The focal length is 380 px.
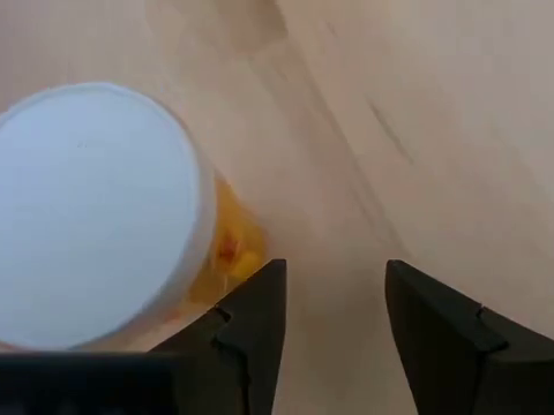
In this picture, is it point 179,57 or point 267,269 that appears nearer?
point 267,269

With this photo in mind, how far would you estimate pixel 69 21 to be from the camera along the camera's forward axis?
15.9cm

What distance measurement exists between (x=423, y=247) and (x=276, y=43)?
9.0 cm

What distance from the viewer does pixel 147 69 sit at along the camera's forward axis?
0.477 feet

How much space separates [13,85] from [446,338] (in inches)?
7.03

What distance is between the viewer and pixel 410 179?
11.6 centimetres

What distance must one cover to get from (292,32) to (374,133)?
51 mm

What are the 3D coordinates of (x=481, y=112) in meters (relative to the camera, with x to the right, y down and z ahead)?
(0.067, -0.031, 0.117)

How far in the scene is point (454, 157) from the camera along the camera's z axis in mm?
115

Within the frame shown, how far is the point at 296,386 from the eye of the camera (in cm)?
10.7

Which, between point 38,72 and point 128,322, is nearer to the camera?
point 128,322

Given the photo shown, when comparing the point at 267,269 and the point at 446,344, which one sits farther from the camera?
the point at 267,269

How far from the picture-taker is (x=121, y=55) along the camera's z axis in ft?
0.49

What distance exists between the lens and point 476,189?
0.11m

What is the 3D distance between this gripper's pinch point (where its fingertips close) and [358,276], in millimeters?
7

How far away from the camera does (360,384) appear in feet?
0.34

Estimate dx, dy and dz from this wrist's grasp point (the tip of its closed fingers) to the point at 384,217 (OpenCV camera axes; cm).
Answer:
(1.5, -1.6, 0.6)

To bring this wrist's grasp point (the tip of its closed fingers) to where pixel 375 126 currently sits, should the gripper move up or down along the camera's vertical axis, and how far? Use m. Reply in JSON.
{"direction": "up", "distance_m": 0.047}

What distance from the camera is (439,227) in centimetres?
11.0

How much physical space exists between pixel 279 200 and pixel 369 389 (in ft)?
0.21

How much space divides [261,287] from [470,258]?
2.58 inches

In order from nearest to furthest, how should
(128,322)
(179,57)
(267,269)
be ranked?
1. (128,322)
2. (267,269)
3. (179,57)

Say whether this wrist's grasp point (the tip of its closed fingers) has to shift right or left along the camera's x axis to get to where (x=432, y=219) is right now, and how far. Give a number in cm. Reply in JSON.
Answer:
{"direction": "right", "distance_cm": 2.9}

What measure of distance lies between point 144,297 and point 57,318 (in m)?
0.01

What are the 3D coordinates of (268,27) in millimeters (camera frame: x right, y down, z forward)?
(-3, -68, 140)

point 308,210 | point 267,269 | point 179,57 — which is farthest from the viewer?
point 179,57

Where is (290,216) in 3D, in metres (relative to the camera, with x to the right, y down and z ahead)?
(0.005, 0.003, 0.120)
